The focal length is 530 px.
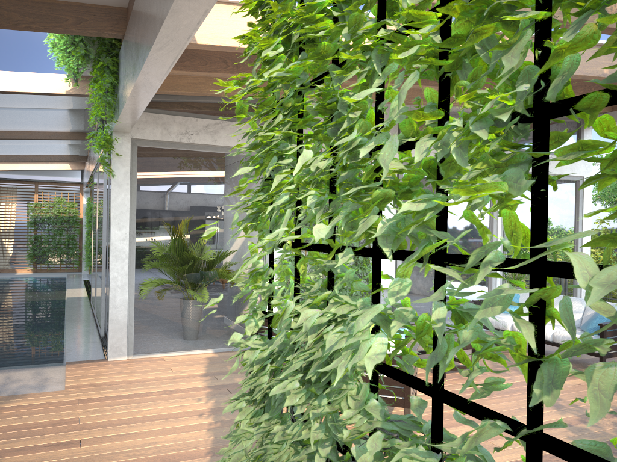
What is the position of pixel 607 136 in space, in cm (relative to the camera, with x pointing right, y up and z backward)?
(41, 13, -73)

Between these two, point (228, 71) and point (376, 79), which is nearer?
point (376, 79)

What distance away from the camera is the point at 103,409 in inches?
182

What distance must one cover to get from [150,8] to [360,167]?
9.60 ft

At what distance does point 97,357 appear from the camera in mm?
6595

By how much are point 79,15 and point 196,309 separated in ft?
11.7

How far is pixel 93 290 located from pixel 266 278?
9537 mm

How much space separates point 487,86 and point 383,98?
6.39 meters

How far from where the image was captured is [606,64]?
21.4 feet

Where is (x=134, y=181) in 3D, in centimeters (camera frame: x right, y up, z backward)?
(-209, 60, -641)

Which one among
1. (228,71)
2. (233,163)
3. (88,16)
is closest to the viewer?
(88,16)

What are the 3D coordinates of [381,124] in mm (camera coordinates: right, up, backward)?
(122, 178, -887)

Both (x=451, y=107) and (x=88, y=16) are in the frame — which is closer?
(x=451, y=107)

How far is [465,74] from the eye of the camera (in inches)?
34.1

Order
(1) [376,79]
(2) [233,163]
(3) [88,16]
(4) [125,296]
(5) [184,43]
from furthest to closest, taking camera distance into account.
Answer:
1. (2) [233,163]
2. (4) [125,296]
3. (3) [88,16]
4. (5) [184,43]
5. (1) [376,79]

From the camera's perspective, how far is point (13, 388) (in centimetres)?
519

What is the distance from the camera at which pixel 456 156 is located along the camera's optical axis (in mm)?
735

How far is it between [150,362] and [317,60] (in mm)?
5733

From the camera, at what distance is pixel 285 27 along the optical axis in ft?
4.78

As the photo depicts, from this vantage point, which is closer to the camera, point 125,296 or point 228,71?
point 228,71

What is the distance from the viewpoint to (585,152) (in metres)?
0.63

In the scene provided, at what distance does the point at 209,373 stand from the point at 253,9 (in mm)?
4900

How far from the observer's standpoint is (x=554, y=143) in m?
0.72
